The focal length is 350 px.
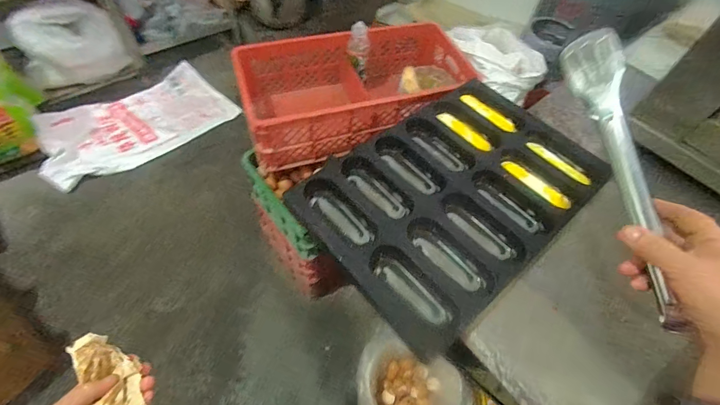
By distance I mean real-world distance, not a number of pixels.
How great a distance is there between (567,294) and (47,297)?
1664 mm

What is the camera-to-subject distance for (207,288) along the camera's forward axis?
137.0 centimetres

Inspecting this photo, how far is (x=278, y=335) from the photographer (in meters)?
1.313

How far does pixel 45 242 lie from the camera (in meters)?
1.422

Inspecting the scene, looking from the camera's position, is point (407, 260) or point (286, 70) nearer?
point (407, 260)

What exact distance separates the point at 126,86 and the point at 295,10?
1.016 m

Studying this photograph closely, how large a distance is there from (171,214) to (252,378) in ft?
2.611

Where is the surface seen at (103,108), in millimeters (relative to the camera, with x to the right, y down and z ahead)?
(-1305, -479, 1803)

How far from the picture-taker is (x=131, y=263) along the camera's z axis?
1.426 meters

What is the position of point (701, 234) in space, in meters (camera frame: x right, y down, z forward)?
(0.289, 0.027, 0.301)

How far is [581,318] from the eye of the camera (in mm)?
634

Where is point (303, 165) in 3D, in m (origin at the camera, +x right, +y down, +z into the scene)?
(-0.166, -0.108, 1.039)

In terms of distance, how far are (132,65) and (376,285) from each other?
201.7cm

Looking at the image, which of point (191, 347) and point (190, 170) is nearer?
point (191, 347)

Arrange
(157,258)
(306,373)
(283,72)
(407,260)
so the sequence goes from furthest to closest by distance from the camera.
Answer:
(157,258) → (306,373) → (283,72) → (407,260)

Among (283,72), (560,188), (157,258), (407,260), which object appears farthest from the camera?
(157,258)

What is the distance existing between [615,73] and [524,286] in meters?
0.432

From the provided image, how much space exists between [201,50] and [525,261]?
7.534 ft

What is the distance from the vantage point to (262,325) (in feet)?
4.339

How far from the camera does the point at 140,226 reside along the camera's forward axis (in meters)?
1.530

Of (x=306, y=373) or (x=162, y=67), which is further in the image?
(x=162, y=67)

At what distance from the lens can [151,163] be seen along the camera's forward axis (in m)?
1.712

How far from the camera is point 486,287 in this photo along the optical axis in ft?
2.106
